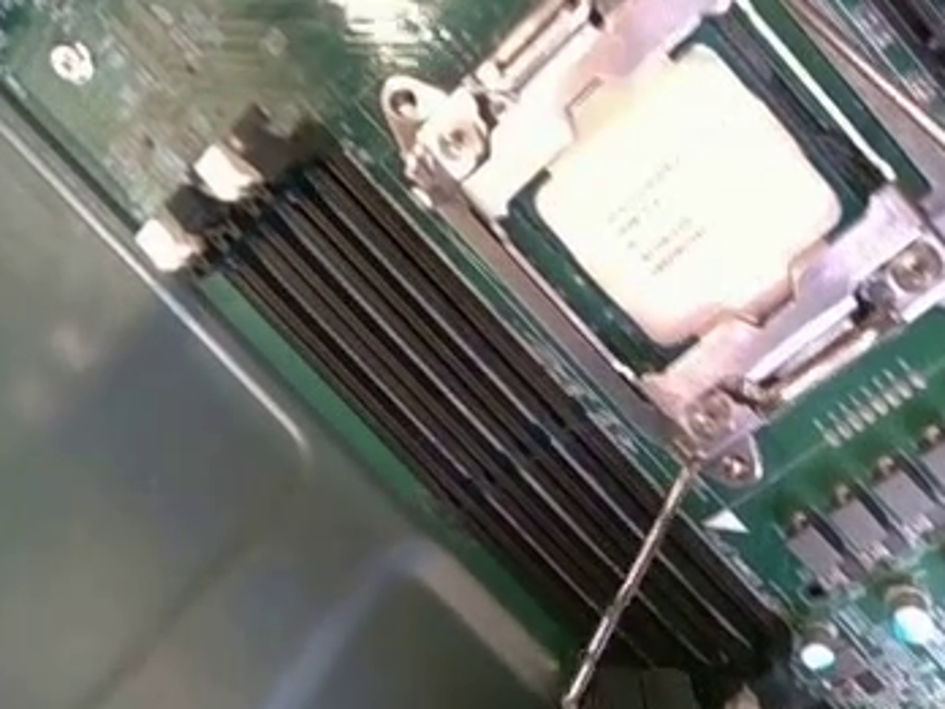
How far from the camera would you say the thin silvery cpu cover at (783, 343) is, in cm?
Roughly 19.1 cm
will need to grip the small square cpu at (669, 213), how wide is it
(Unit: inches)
Roughly 1.6 in
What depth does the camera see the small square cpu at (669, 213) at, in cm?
Roughly 18.6 cm
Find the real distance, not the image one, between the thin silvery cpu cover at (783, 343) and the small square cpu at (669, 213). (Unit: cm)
Roughly 3.1 cm
